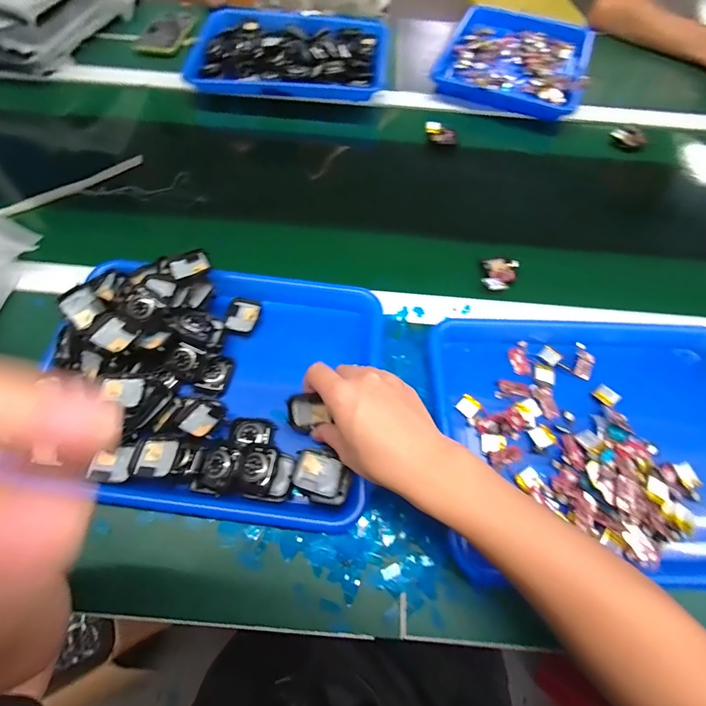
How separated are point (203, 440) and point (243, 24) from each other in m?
0.75

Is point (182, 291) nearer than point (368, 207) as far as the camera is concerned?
Yes

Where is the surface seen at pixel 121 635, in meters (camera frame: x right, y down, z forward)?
(-0.430, 0.525, 0.696)

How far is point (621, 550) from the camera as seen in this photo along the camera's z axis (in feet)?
1.11

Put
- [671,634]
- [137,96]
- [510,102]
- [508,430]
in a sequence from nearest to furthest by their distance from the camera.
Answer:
1. [671,634]
2. [508,430]
3. [510,102]
4. [137,96]

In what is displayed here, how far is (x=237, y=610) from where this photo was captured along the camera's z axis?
1.064 feet

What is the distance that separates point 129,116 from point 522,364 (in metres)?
0.88

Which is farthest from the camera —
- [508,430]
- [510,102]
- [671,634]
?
[510,102]

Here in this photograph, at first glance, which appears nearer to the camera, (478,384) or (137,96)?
(478,384)

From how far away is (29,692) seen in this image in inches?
9.57

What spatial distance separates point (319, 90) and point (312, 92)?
0.01m

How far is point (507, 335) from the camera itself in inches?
16.88

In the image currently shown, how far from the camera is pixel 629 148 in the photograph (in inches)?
24.28

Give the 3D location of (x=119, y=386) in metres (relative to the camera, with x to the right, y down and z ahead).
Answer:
(-0.216, 0.031, 0.341)

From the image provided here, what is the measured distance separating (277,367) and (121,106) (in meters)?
0.71

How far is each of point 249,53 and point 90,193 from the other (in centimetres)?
35.2

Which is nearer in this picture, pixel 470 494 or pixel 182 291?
pixel 470 494

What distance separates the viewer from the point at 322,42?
614 millimetres

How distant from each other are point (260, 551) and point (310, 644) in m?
0.12

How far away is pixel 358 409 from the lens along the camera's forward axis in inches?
11.15

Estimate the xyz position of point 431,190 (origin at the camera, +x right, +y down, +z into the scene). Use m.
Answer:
(0.135, -0.282, 0.648)

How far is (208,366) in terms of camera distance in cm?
38.2

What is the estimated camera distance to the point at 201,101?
0.62 metres
